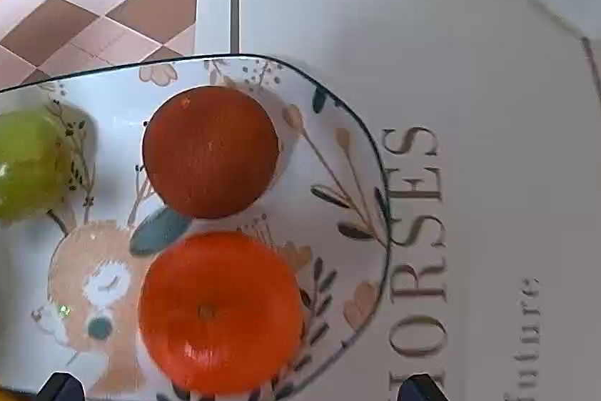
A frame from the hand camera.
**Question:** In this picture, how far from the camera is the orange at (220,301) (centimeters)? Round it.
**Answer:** 15 centimeters

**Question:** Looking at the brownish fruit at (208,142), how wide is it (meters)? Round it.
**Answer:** 0.05 meters

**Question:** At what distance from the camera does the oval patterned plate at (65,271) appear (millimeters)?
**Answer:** 215 millimeters

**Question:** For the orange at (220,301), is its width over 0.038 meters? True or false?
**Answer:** True

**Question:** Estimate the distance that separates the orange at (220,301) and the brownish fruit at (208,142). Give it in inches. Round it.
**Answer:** 2 inches

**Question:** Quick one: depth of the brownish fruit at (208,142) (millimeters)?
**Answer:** 157 millimeters

